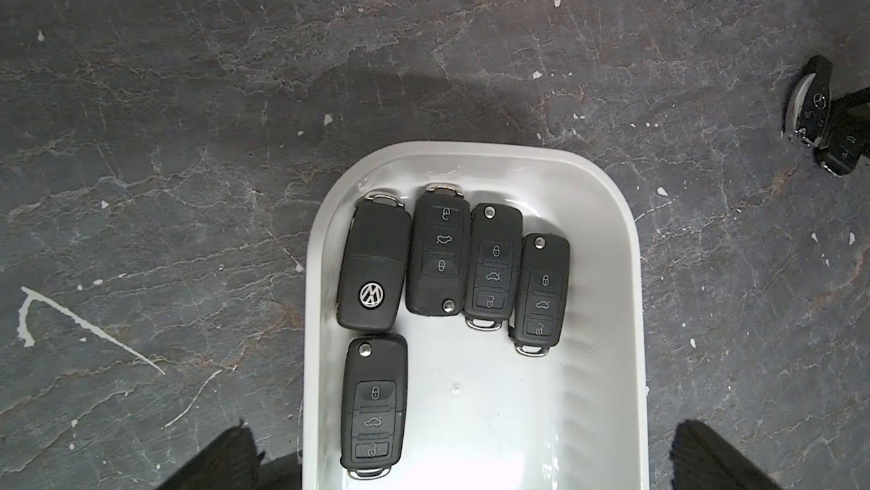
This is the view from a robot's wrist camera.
<question>Straight-line distance, gripper fingertips to the black car key @ (373, 391)?
Options: 13.9 cm | 5.2 cm | 8.5 cm</question>
<answer>13.9 cm</answer>
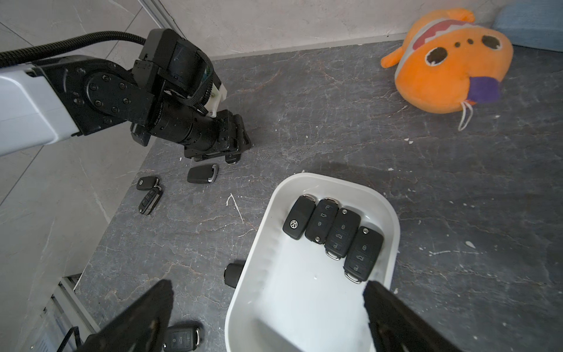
<question>Straight-line distance, gripper fingertips to the black car key @ (303, 207)?
Options: 22.9 cm | 40.3 cm</question>
<answer>22.9 cm</answer>
